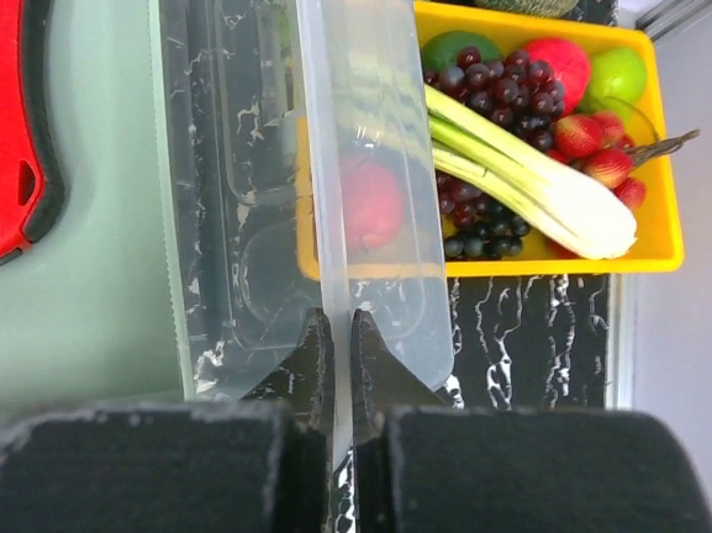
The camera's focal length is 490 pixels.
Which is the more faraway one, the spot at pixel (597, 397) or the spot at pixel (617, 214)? The spot at pixel (597, 397).
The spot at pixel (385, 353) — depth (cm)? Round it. Around 11 centimetres.
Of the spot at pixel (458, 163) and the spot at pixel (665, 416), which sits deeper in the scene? The spot at pixel (665, 416).
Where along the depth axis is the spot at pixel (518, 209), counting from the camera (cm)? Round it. Around 40 centimetres.
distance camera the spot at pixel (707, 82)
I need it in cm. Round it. Around 52 centimetres.
